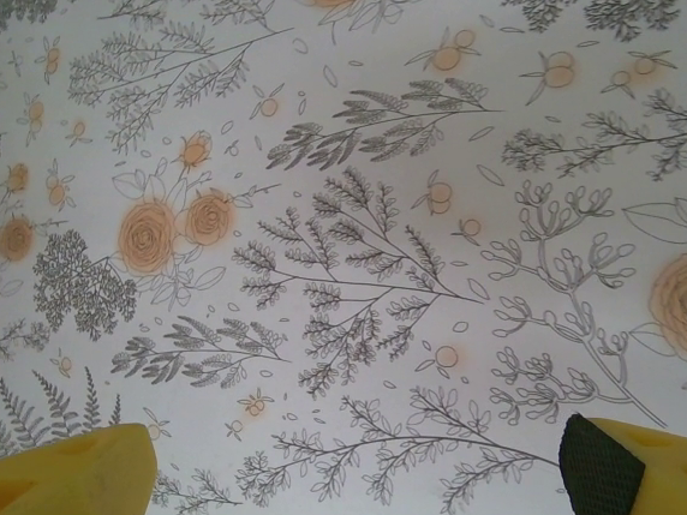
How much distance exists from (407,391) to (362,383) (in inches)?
0.82

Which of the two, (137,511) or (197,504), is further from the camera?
(197,504)

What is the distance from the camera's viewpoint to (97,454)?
0.08 metres

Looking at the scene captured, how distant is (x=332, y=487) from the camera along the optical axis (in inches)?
8.16

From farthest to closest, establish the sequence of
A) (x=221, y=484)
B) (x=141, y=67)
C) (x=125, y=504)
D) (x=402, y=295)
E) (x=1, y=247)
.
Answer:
(x=1, y=247)
(x=141, y=67)
(x=221, y=484)
(x=402, y=295)
(x=125, y=504)

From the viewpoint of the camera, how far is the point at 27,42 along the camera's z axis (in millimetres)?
314

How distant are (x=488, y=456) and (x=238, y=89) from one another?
8.32 inches

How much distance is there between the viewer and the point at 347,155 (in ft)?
0.72

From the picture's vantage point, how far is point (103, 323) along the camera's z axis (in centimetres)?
26.6

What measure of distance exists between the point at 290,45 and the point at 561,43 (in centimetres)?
12.7

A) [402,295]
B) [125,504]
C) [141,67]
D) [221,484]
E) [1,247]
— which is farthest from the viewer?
[1,247]

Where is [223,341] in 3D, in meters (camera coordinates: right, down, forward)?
(-0.060, 0.042, 0.235)

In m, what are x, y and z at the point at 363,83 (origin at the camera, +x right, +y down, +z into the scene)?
(0.009, -0.082, 0.220)

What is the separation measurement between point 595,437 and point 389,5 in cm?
20.5

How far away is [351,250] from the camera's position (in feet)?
0.70

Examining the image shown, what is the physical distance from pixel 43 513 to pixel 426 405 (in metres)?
0.15

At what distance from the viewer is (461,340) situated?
193mm

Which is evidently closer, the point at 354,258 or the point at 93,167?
the point at 354,258

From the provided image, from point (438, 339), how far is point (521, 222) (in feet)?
0.19

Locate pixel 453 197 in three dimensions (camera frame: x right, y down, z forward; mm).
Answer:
(47, -26, 200)

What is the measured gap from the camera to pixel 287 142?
0.23m

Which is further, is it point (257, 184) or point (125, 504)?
point (257, 184)

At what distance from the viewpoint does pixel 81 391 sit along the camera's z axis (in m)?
0.27
